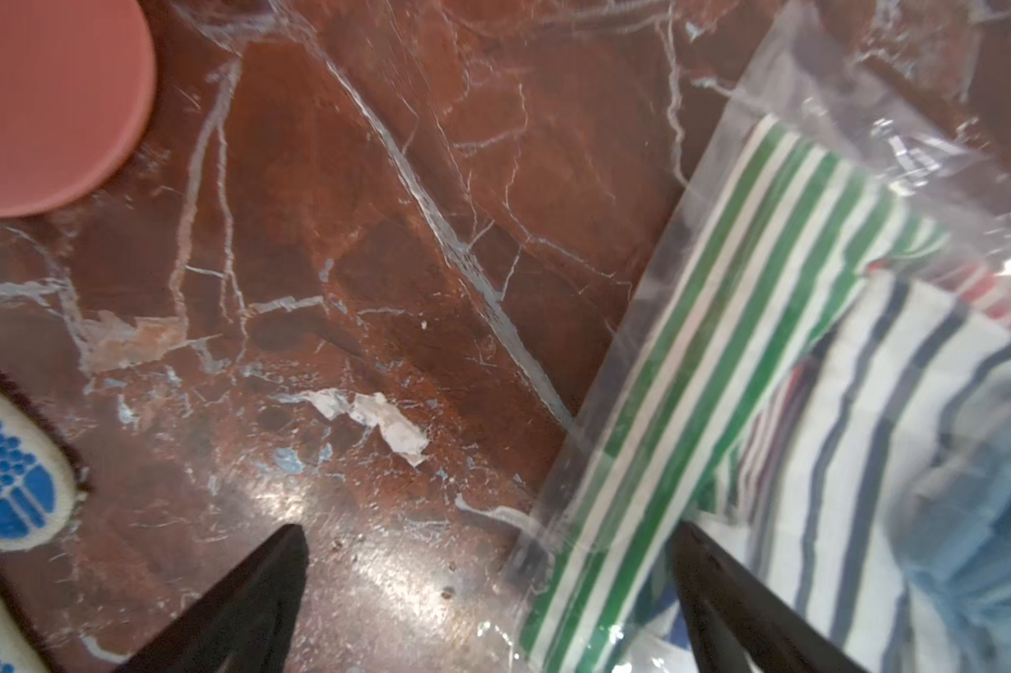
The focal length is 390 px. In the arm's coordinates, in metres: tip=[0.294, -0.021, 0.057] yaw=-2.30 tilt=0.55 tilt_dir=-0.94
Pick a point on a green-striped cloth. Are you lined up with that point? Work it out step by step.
Green-striped cloth: pixel (713, 351)
Spot straight below the gripper: (469, 481)
Error right in the picture ≈ 0.092 m
Error up in the picture ≈ 0.043 m
Picture right, in the arm's axes = (cos(yaw), sin(yaw)) = (cos(-2.30), sin(-2.30)) = (-0.666, -0.746)
Picture up, in the arm's axes = (-sin(yaw), cos(yaw)) = (0.746, -0.666)
Move = error right × picture right + error up × picture up = 0.092 × (-0.666, -0.746) + 0.043 × (0.746, -0.666) = (-0.029, -0.097) m
New position = tip + move = (0.294, -0.021) + (-0.029, -0.097) = (0.265, -0.118) m
Length of the move = √((-0.029)² + (-0.097)²) = 0.101 m
Lined up (within 0.02 m)? 0.101 ≥ 0.02, so no
